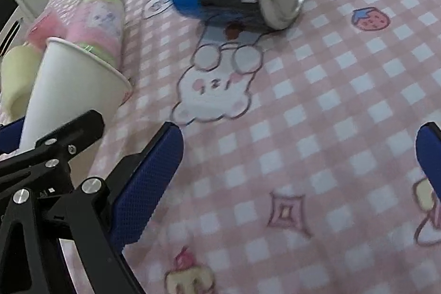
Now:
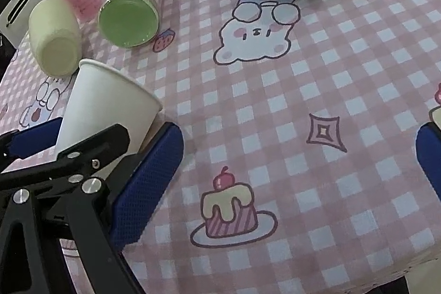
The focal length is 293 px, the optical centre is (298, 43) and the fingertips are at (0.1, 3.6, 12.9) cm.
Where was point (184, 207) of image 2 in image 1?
[150, 284]
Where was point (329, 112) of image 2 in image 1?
[293, 189]
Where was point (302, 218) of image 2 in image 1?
out of view
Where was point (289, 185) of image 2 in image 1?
[250, 272]
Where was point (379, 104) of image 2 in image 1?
[352, 178]
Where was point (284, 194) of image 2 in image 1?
[245, 281]
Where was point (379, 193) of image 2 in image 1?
[349, 285]
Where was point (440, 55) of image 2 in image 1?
[428, 107]
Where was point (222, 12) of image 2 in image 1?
[181, 58]
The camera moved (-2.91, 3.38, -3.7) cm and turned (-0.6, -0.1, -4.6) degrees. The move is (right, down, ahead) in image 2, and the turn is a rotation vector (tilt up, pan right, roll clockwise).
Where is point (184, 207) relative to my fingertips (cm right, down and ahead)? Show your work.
Match in image 1: (150, 284)
Lens distortion: too large to triangulate
Estimated depth ~ 15.3 cm
Right of the camera ~ -7.2 cm
Down from the camera ~ 10.3 cm
From the fingertips = (right, down, depth) - fingertips = (-7.2, 10.3, 15.3) - (0.1, 3.6, 12.9) = (-7.3, 6.7, 2.4) cm
Between the fingers? no
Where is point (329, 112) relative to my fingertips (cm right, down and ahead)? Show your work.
Match in image 1: (293, 189)
Lens distortion: too large to triangulate
Estimated depth ~ 18.5 cm
Right of the camera = (x - centre x) * depth / focal length = (329 - 298) * 18.5 / 293 = 2.0 cm
Down from the camera = (y - centre y) * depth / focal length = (112 - 43) * 18.5 / 293 = 4.4 cm
From the fingertips = (right, down, depth) - fingertips = (2.0, 4.4, 18.5) - (0.1, 3.6, 12.9) = (1.9, 0.8, 5.6) cm
Between the fingers? no
